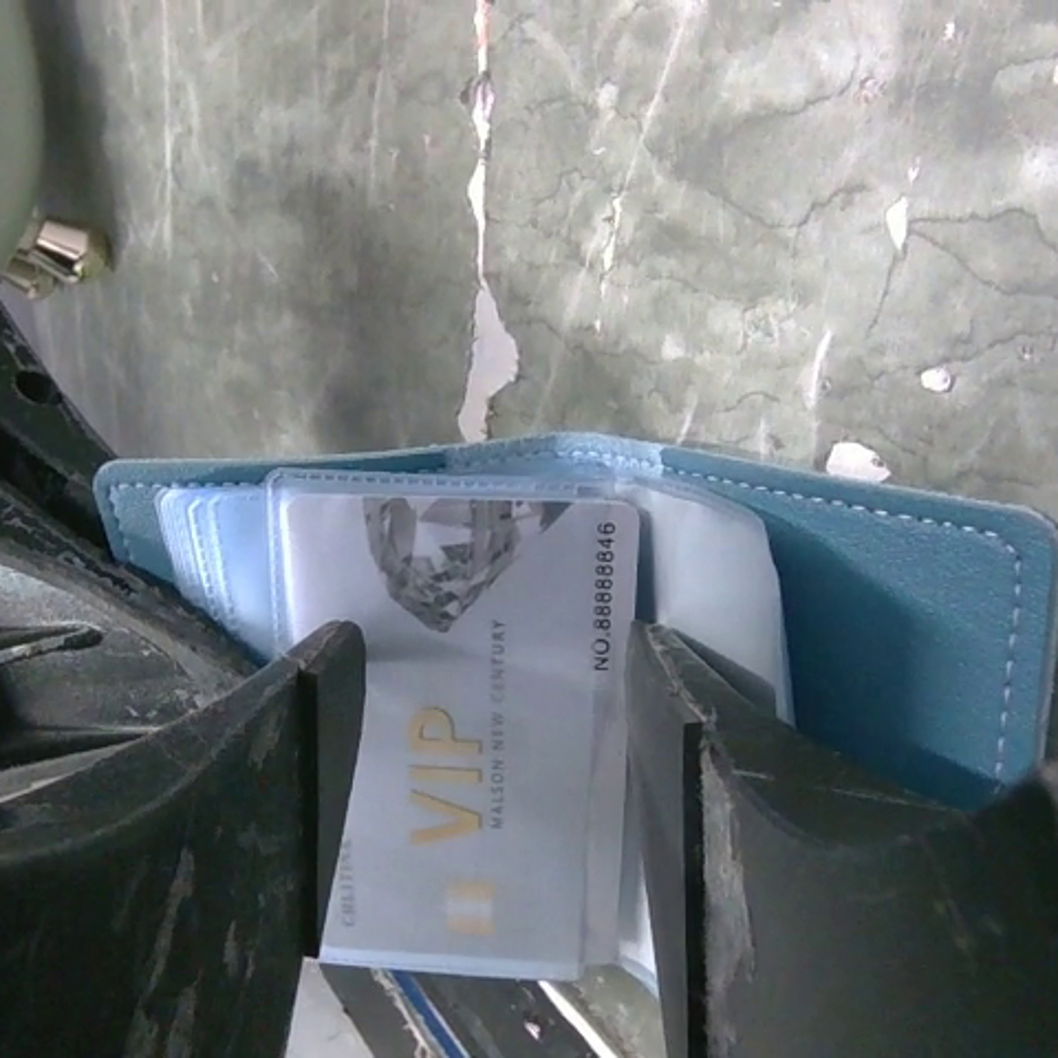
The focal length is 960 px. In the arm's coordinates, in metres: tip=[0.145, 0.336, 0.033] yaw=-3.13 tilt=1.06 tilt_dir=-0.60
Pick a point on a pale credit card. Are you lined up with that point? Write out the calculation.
Pale credit card: pixel (505, 585)
Where the gripper would land, going straight down: (494, 644)
Gap right in the image: about 0.003 m
Gap up in the image: about 0.011 m
Image right, in the arm's axes = (cos(yaw), sin(yaw)) = (cos(-3.13), sin(-3.13)) = (-1.000, -0.012)
Image up, in the arm's axes = (-sin(yaw), cos(yaw)) = (0.012, -1.000)
Move = gap right * image right + gap up * image up = 0.003 * (-1.000, -0.012) + 0.011 * (0.012, -1.000) = (-0.003, -0.011) m
Goal = tip + move = (0.145, 0.336) + (-0.003, -0.011) = (0.142, 0.325) m
Distance to move = sqrt((-0.003)^2 + (-0.011)^2) = 0.011 m
Lined up (within 0.02 m)? 0.011 < 0.02, so yes
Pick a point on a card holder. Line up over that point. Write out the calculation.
Card holder: pixel (902, 596)
Where the gripper would land, going straight down: (494, 644)
Gap right in the image: about 0.053 m
Gap up in the image: about 0.022 m
Image right, in the arm's axes = (cos(yaw), sin(yaw)) = (cos(-3.13), sin(-3.13)) = (-1.000, -0.012)
Image up, in the arm's axes = (-sin(yaw), cos(yaw)) = (0.012, -1.000)
Move = gap right * image right + gap up * image up = 0.053 * (-1.000, -0.012) + 0.022 * (0.012, -1.000) = (-0.053, -0.023) m
Goal = tip + move = (0.145, 0.336) + (-0.053, -0.023) = (0.092, 0.313) m
Distance to move = sqrt((-0.053)^2 + (-0.023)^2) = 0.058 m
Already lined up (within 0.02 m)? 0.058 >= 0.02, so no
